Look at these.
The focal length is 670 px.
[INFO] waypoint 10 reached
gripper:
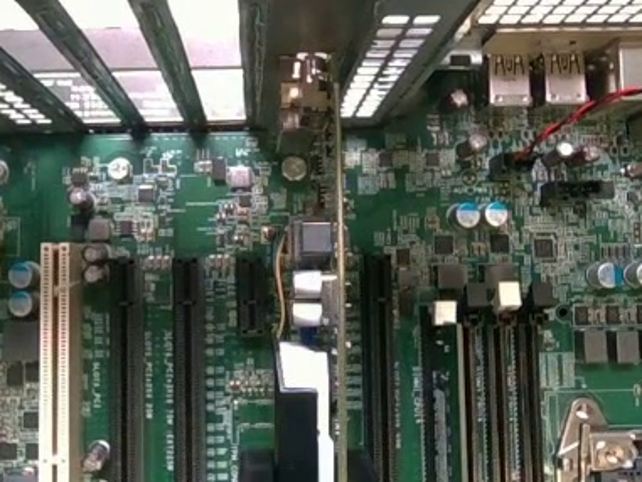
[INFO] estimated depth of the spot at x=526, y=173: 230 millimeters
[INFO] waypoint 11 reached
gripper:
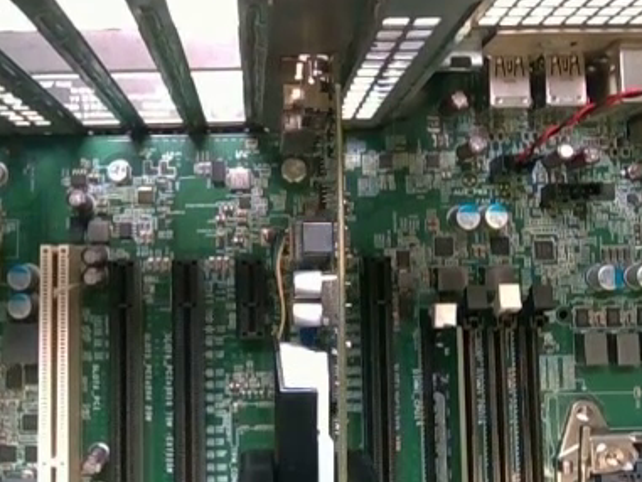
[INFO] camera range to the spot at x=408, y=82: 177 millimeters
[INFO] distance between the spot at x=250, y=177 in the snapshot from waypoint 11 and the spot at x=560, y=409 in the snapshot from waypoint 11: 127 millimeters
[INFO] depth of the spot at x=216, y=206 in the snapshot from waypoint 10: 220 millimeters
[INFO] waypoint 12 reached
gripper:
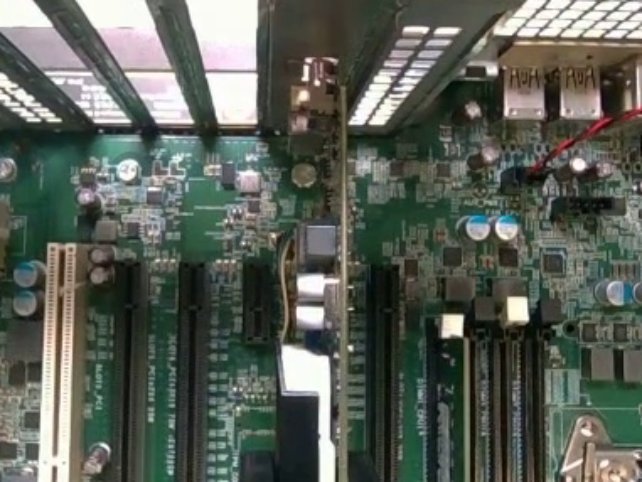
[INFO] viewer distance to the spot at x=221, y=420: 214 millimeters
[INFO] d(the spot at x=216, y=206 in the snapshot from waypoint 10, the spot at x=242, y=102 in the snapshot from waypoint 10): 41 millimeters
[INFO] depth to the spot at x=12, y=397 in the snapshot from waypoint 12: 207 millimeters
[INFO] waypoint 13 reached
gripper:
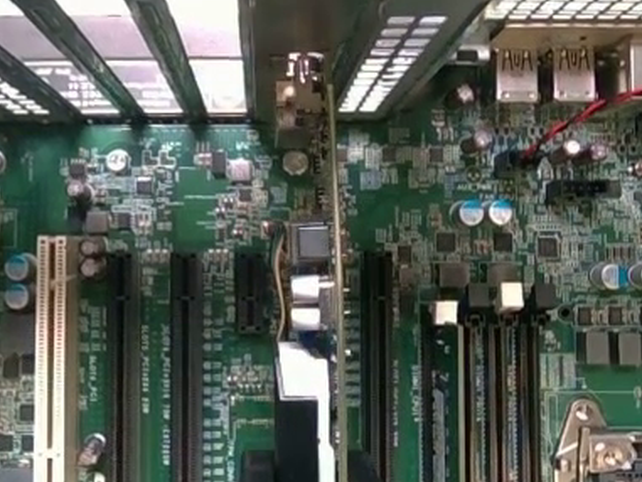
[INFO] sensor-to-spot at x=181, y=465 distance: 212 millimeters
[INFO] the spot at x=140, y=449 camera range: 211 millimeters
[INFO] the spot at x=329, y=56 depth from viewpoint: 154 millimeters
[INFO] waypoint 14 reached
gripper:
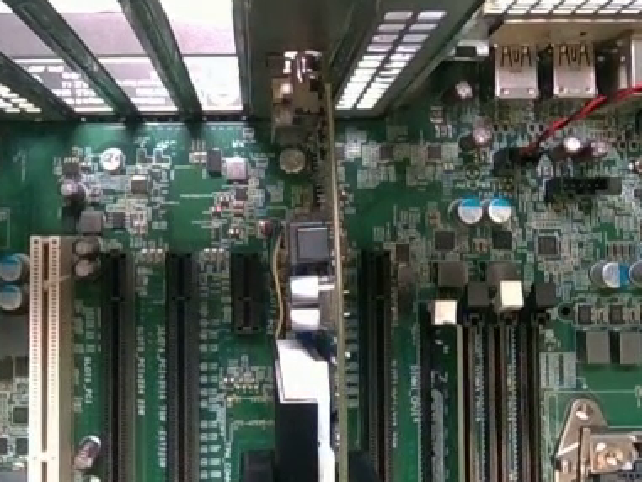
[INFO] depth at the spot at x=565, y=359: 222 millimeters
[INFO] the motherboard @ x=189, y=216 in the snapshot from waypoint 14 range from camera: 213 millimeters
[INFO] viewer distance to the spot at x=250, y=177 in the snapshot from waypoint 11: 221 millimeters
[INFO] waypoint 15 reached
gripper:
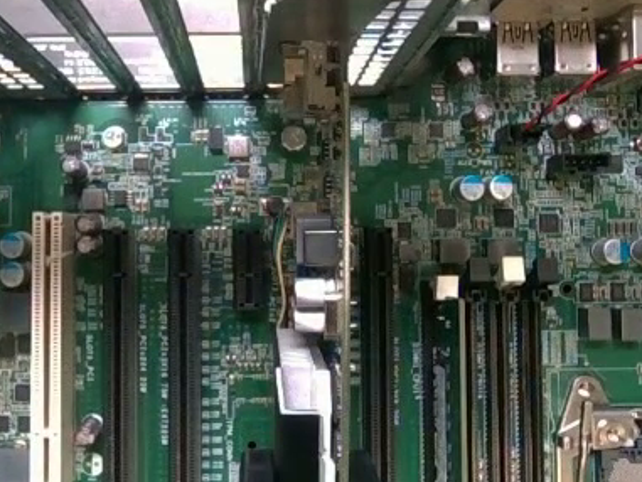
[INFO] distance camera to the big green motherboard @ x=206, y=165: 214 millimeters
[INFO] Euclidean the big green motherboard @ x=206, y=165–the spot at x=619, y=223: 136 millimeters
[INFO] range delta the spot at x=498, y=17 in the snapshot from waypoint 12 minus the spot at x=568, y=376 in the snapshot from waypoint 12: -98 millimeters
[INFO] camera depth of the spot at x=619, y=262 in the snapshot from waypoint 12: 230 millimeters
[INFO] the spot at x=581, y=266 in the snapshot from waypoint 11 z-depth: 229 millimeters
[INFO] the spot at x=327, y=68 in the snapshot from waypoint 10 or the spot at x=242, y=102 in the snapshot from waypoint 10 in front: the spot at x=327, y=68 in the snapshot from waypoint 10
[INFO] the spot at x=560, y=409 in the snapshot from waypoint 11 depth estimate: 225 millimeters
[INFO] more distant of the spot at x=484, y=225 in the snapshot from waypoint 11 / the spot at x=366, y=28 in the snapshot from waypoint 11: the spot at x=484, y=225 in the snapshot from waypoint 11
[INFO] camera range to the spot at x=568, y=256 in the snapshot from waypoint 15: 224 millimeters
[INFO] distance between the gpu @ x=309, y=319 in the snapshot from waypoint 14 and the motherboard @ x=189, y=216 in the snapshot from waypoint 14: 91 millimeters
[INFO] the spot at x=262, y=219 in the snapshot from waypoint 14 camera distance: 215 millimeters
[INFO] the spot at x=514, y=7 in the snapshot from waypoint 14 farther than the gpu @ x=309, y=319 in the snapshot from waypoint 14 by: 46 millimeters
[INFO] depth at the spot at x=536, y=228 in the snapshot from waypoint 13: 226 millimeters
